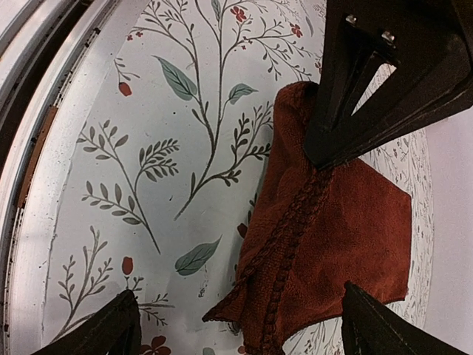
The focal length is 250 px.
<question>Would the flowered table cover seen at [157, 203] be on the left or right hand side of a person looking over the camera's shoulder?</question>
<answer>Left</answer>
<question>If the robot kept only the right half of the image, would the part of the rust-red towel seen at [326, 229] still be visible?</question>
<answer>Yes</answer>
